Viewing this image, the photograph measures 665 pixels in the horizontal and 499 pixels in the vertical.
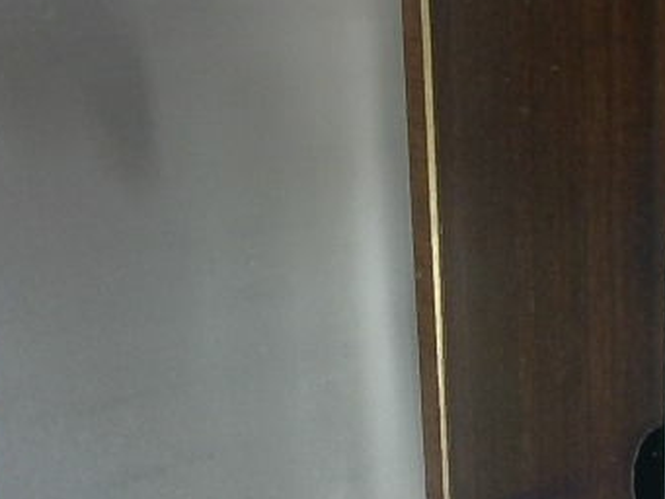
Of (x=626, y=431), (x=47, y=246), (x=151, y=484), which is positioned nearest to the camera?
(x=626, y=431)

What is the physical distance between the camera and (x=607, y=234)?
19.2 centimetres

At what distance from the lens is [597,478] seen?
0.688 ft

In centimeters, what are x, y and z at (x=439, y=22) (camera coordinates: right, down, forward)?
(2.9, -6.2, 24.3)

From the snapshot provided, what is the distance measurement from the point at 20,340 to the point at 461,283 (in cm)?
11.5

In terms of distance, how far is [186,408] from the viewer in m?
0.258

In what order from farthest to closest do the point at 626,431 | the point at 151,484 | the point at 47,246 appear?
the point at 151,484 → the point at 47,246 → the point at 626,431

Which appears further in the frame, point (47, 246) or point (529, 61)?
point (47, 246)

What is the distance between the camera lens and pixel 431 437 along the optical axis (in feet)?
0.937

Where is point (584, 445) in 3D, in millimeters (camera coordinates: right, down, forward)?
(60, 47, 213)

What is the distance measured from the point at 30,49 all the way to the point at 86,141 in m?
0.025

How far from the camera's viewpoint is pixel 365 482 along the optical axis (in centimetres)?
28.7

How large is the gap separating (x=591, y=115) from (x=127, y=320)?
132 millimetres

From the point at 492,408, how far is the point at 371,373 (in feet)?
0.150

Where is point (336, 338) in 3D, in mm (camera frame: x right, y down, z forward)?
(1, 26, 274)

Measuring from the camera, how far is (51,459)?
9.64 inches

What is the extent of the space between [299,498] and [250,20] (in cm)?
14.0

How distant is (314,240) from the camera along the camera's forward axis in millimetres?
265

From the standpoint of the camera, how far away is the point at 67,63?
0.752ft

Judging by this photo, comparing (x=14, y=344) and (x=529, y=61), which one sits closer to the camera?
(x=529, y=61)

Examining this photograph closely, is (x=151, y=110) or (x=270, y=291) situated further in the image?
(x=270, y=291)

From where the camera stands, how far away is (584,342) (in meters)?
0.206

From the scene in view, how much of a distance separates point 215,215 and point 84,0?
2.50 inches
